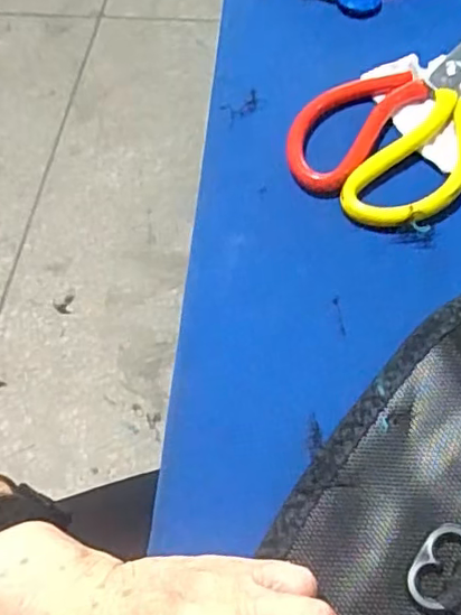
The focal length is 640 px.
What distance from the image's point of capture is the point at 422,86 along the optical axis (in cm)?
42.0

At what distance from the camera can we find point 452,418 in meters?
0.30

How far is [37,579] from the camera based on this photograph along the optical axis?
10.45 inches

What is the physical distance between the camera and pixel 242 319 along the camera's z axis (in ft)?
1.18

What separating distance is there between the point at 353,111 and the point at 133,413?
817 mm

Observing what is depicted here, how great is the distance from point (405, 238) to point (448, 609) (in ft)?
0.66

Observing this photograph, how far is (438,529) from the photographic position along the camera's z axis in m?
0.28

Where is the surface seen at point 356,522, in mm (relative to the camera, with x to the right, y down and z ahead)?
(59, 100, 285)

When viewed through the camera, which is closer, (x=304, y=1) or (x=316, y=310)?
(x=316, y=310)

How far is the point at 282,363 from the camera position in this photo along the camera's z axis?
1.123 ft

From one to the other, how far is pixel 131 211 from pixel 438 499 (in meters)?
1.17

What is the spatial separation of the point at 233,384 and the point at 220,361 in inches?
0.62

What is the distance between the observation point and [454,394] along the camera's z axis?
30.9 cm

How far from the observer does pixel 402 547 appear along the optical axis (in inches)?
10.81

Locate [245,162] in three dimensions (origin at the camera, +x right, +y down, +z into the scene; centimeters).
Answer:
(1.1, -8.8, 41.4)

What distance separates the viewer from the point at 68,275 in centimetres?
131.6

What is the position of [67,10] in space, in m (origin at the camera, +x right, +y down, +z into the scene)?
(-0.419, -0.766, 1.834)

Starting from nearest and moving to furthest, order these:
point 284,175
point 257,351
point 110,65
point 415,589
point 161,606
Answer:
point 161,606 → point 415,589 → point 257,351 → point 284,175 → point 110,65

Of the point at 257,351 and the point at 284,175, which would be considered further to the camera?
the point at 284,175

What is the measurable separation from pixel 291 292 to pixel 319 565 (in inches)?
5.94

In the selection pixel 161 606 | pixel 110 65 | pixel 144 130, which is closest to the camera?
pixel 161 606

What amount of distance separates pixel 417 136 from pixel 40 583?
1.049ft
